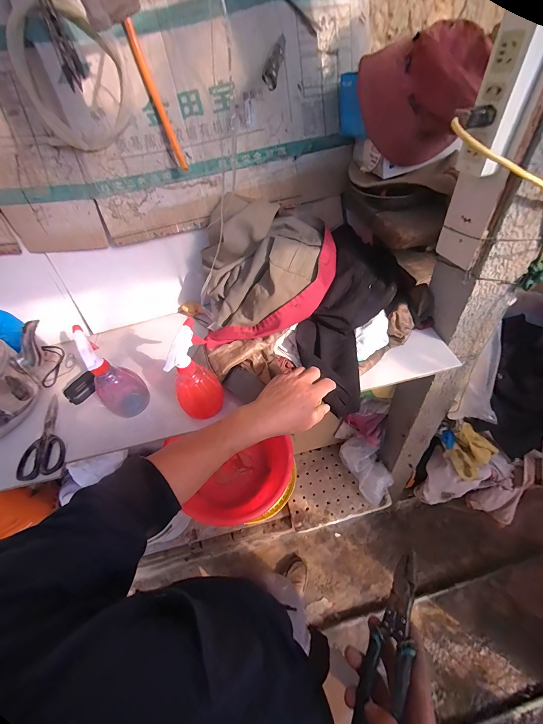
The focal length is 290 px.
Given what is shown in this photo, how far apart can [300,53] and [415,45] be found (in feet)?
0.68

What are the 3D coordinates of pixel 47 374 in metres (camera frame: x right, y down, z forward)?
(-0.531, 0.031, 0.690)

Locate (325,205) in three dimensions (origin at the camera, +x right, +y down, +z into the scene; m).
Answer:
(0.133, -0.387, 0.720)

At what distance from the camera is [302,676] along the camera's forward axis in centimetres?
33.5

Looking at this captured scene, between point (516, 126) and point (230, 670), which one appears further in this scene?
point (516, 126)

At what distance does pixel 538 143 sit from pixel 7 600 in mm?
701

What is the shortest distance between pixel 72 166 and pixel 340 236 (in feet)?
1.90

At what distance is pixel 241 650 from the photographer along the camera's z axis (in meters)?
0.28

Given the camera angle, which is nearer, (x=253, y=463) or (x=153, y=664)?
(x=153, y=664)

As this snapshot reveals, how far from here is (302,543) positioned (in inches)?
50.05

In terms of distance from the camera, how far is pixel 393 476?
1.05 metres

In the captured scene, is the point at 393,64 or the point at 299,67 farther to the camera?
the point at 299,67

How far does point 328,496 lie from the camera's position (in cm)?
112.3

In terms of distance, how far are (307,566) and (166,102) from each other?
61.79 inches

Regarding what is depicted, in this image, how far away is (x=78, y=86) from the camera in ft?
1.73

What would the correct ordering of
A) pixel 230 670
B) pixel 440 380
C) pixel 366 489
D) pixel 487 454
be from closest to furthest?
pixel 230 670, pixel 440 380, pixel 487 454, pixel 366 489

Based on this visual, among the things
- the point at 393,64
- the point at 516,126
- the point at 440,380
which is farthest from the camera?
the point at 440,380

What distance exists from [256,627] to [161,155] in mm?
813

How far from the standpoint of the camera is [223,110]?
58.9cm

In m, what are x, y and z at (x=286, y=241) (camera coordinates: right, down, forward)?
(0.029, -0.239, 0.578)

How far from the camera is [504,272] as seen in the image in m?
0.50

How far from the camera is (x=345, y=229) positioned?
2.448 ft

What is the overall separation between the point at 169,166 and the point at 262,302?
362 mm
